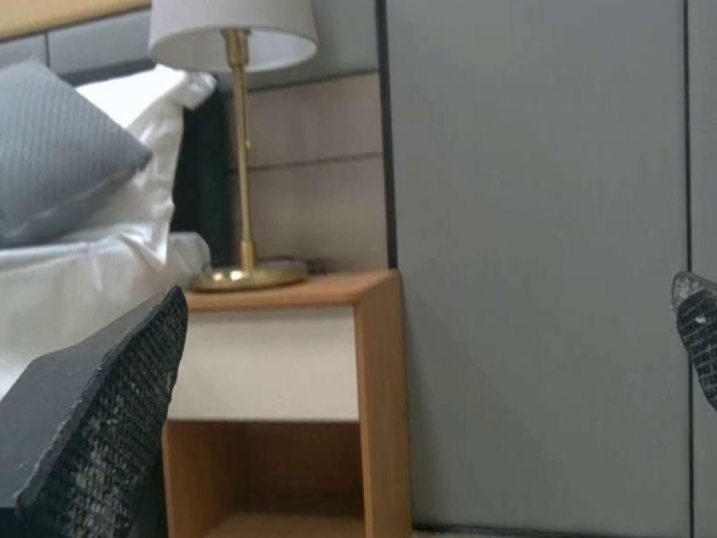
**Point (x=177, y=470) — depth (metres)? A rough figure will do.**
1.09 m

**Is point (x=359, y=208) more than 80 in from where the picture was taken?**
no

